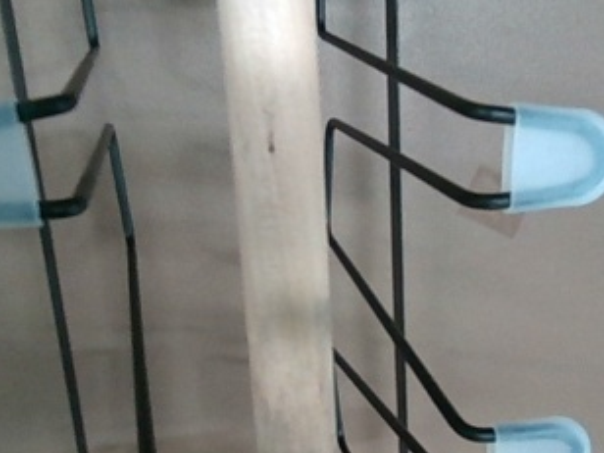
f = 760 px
How long would a straight line from the spot at <518, 328> to the pale-tipped pegs seen at <550, 159> be?

8.8 inches

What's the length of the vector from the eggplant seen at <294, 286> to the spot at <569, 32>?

eggplant not visible

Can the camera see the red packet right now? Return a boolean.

false

